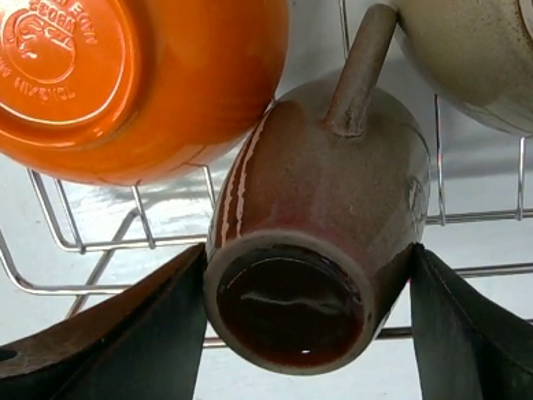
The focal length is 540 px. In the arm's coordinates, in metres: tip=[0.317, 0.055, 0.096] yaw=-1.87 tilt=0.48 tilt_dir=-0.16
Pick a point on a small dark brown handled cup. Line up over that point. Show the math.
Small dark brown handled cup: at (322, 210)
Going straight down, the gripper lands at: (309, 261)
Gap right in the picture ~ 0.006 m
Gap up in the picture ~ 0.023 m
Picture right, in the arm's axes = (cos(yaw), sin(yaw)) = (cos(-1.87), sin(-1.87)) = (-0.295, -0.956)
Picture up, in the arm's axes = (-sin(yaw), cos(yaw)) = (0.956, -0.295)
Move = gap right * picture right + gap up * picture up = 0.006 * (-0.295, -0.956) + 0.023 * (0.956, -0.295) = (0.020, -0.013) m
Target = tip + move = (0.317, 0.055) + (0.020, -0.013) = (0.337, 0.042) m
Distance to move = sqrt(0.020**2 + (-0.013)**2) = 0.024 m
Lined up before the move (within 0.02 m)? 0.024 >= 0.02, so no
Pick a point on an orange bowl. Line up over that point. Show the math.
Orange bowl: at (96, 11)
Going straight down, the gripper lands at: (309, 261)
Gap right in the picture ~ -0.049 m
Gap up in the picture ~ 0.065 m
Picture right, in the arm's axes = (cos(yaw), sin(yaw)) = (cos(-1.87), sin(-1.87)) = (-0.295, -0.956)
Picture up, in the arm's axes = (-sin(yaw), cos(yaw)) = (0.956, -0.295)
Move = gap right * picture right + gap up * picture up = -0.049 * (-0.295, -0.956) + 0.065 * (0.956, -0.295) = (0.077, 0.028) m
Target = tip + move = (0.317, 0.055) + (0.077, 0.028) = (0.394, 0.083) m
Distance to move = sqrt(0.077**2 + 0.028**2) = 0.082 m
Lined up before the move (within 0.02 m)? 0.082 >= 0.02, so no
